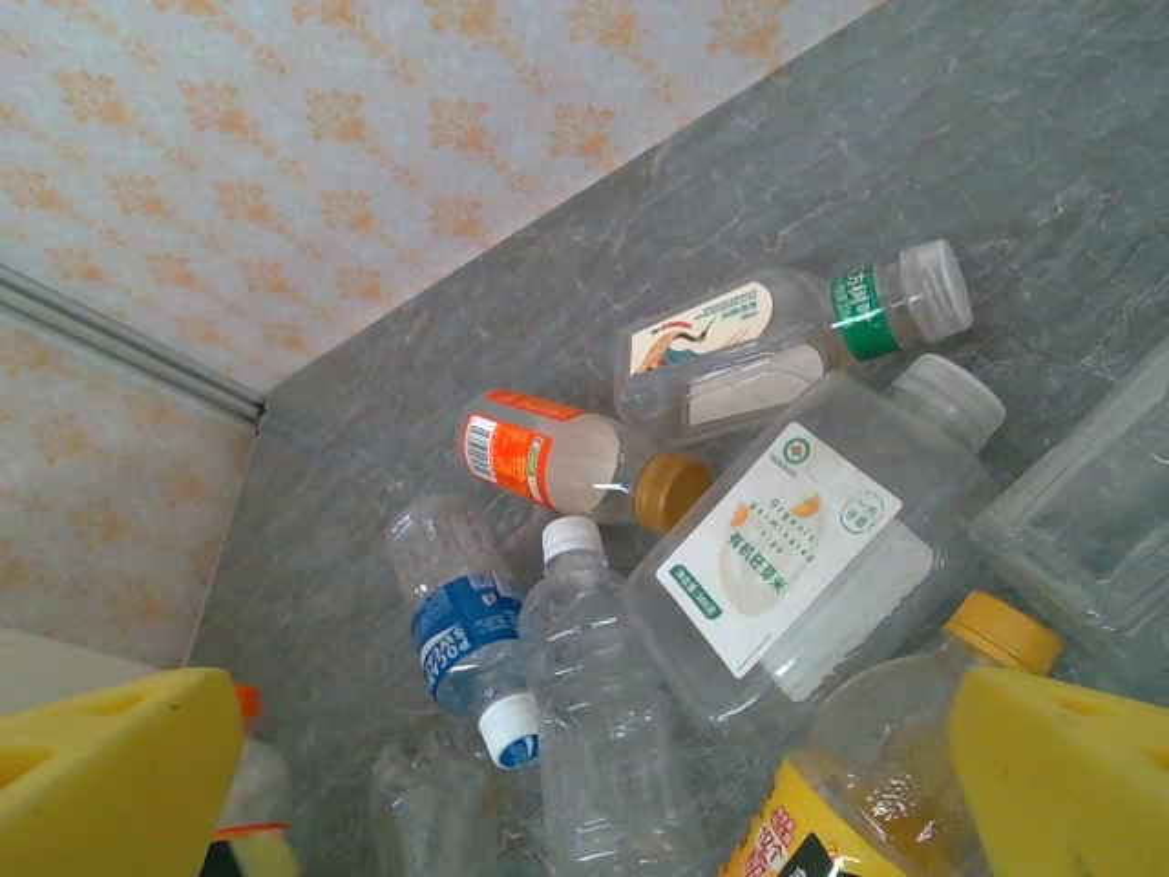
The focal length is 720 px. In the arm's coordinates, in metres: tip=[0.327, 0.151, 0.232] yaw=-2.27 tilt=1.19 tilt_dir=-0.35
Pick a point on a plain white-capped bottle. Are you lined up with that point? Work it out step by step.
Plain white-capped bottle: pixel (716, 364)
Going straight down, the gripper lands at: (1019, 832)
Error right in the image ≈ -0.052 m
Error up in the image ≈ 0.181 m
Image right, in the arm's axes = (cos(yaw), sin(yaw)) = (cos(-2.27), sin(-2.27)) = (-0.644, -0.765)
Image up, in the arm's axes = (-sin(yaw), cos(yaw)) = (0.765, -0.644)
Move = error right * image right + error up * image up = -0.052 * (-0.644, -0.765) + 0.181 * (0.765, -0.644) = (0.172, -0.077) m
New position = tip + move = (0.327, 0.151) + (0.172, -0.077) = (0.499, 0.074) m
Length of the move = sqrt(0.172^2 + (-0.077)^2) = 0.188 m
Lined up (within 0.02 m)? 0.188 >= 0.02, so no
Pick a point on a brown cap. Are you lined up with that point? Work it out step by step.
Brown cap: pixel (671, 483)
Going straight down, the gripper lands at: (1019, 832)
Error right in the image ≈ -0.094 m
Error up in the image ≈ 0.146 m
Image right, in the arm's axes = (cos(yaw), sin(yaw)) = (cos(-2.27), sin(-2.27)) = (-0.644, -0.765)
Image up, in the arm's axes = (-sin(yaw), cos(yaw)) = (0.765, -0.644)
Move = error right * image right + error up * image up = -0.094 * (-0.644, -0.765) + 0.146 * (0.765, -0.644) = (0.172, -0.022) m
New position = tip + move = (0.327, 0.151) + (0.172, -0.022) = (0.499, 0.129) m
Length of the move = sqrt(0.172^2 + (-0.022)^2) = 0.173 m
Lined up (within 0.02 m)? 0.173 >= 0.02, so no
